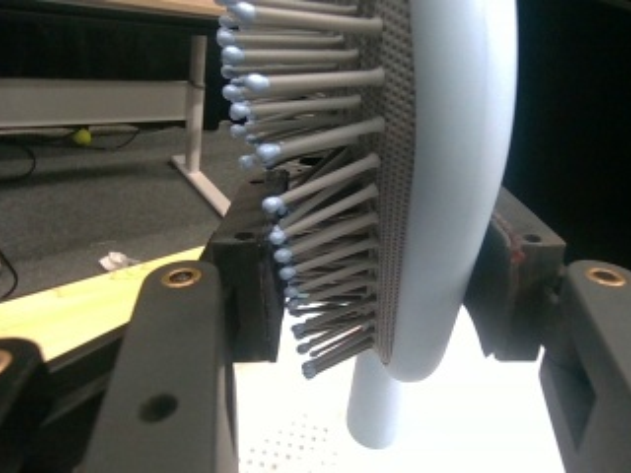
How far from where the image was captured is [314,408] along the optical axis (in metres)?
0.331

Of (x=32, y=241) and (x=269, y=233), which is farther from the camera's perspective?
(x=32, y=241)

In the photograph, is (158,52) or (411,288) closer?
(411,288)

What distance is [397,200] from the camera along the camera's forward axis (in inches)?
3.03

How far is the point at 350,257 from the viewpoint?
0.091 metres

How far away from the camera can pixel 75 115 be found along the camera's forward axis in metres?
1.470

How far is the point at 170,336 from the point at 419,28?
0.191 ft

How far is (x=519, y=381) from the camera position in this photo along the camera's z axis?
0.399 metres

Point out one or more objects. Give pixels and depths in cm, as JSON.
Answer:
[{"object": "bristles", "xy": [318, 207], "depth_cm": 8.7}]

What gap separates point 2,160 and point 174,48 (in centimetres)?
73.9

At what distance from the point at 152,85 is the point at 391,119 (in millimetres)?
1679

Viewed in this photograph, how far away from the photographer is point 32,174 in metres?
1.600

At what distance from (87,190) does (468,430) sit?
5.238 ft

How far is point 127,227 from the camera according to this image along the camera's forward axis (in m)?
1.478

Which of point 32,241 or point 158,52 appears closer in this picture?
point 32,241

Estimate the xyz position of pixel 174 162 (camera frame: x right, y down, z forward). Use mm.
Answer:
(-585, -309, 1835)

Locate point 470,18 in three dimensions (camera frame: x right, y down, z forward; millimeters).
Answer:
(22, -31, 60)

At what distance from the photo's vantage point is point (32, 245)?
1325 mm
